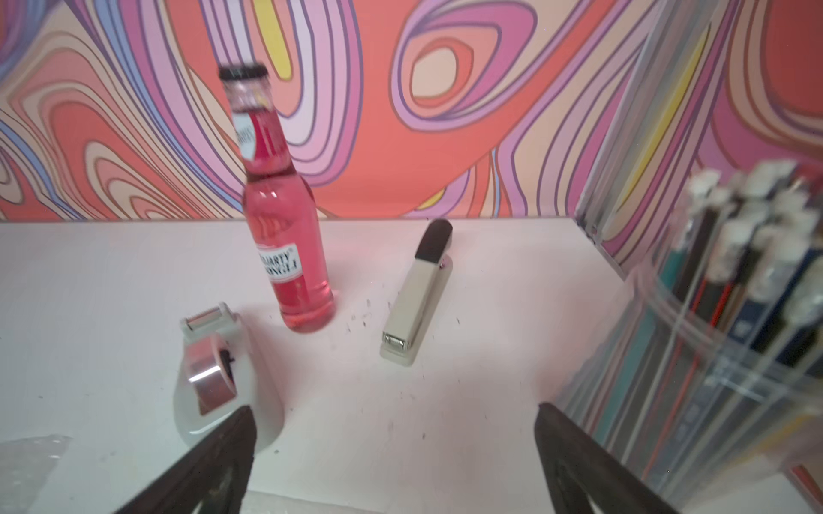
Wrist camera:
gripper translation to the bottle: 9.1 cm left, 2.9 cm up and 14.4 cm forward
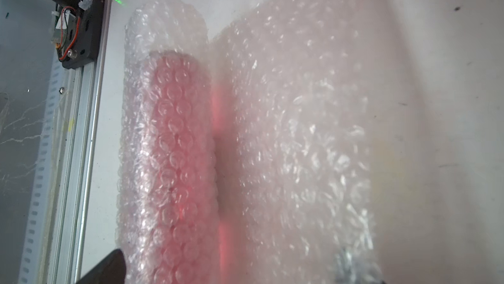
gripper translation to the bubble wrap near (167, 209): 3.7 cm left, 0.1 cm up and 2.8 cm forward
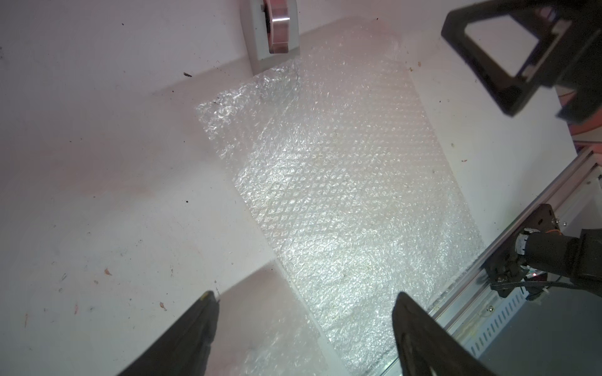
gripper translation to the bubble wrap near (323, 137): 2.9 cm right, 1.3 cm up and 21.7 cm forward
